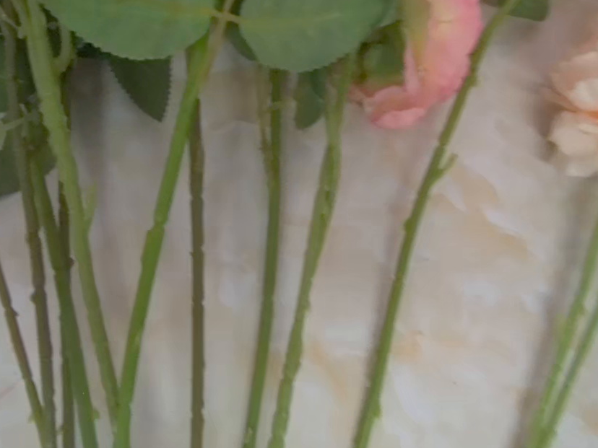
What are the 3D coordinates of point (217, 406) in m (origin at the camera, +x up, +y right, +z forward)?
(-0.067, -0.032, 0.193)

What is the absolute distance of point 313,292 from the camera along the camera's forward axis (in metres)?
0.203

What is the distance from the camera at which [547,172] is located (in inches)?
8.59

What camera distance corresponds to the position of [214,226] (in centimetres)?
20.7

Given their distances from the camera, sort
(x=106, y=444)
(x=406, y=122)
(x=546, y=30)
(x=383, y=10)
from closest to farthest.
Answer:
(x=383, y=10), (x=106, y=444), (x=406, y=122), (x=546, y=30)

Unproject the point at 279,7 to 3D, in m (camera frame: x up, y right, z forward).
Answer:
(0.071, -0.007, 0.169)

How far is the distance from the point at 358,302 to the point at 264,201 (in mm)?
57

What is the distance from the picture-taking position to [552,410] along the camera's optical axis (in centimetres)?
19.6

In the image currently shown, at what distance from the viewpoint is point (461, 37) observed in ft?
0.601

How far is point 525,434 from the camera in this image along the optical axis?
0.195 metres

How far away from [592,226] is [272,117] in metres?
0.150

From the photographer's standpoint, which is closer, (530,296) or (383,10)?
(383,10)

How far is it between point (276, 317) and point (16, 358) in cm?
9.5

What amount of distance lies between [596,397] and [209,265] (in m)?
0.169

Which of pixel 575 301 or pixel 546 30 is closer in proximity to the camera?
pixel 575 301

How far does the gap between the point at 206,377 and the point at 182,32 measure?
121 mm

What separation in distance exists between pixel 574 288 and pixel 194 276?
163mm

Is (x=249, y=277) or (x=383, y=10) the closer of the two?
(x=383, y=10)

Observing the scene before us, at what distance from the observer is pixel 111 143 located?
212 mm

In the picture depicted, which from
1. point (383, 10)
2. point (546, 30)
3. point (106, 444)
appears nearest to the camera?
point (383, 10)

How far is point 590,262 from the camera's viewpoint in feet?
0.669

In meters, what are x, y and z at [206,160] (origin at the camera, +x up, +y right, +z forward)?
(0.026, -0.041, 0.212)

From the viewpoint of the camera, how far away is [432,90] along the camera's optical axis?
19.0 cm
